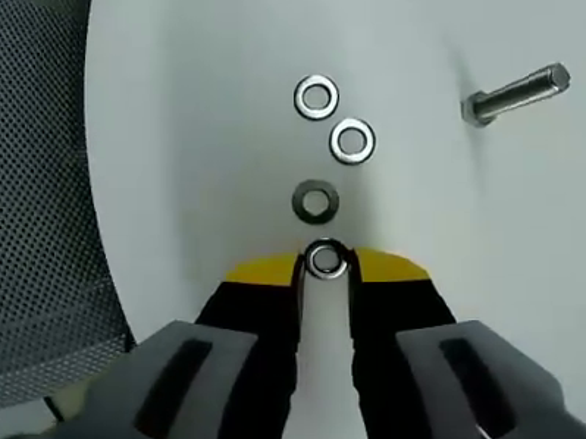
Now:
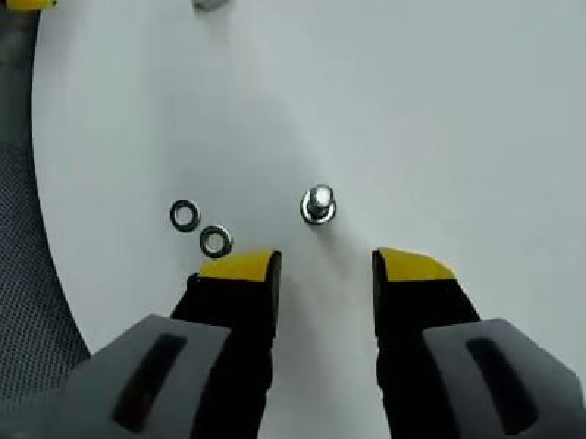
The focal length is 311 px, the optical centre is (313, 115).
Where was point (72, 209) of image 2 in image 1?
[133, 60]
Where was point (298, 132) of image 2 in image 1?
[470, 34]
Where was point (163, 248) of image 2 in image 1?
[269, 133]
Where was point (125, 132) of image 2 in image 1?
out of view
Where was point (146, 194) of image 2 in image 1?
[259, 55]
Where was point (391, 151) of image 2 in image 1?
hidden
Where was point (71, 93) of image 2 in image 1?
out of view
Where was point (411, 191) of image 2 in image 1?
[558, 137]
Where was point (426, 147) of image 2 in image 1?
[574, 98]
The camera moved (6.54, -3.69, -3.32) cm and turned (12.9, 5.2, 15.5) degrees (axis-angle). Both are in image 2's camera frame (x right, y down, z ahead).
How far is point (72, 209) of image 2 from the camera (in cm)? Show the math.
Match in image 1: (133, 60)
Lens distortion: too large to triangulate
Depth ≈ 16.2 cm
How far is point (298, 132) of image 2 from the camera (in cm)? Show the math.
Match in image 1: (470, 34)
Lens distortion: too large to triangulate
Depth ≈ 18.7 cm
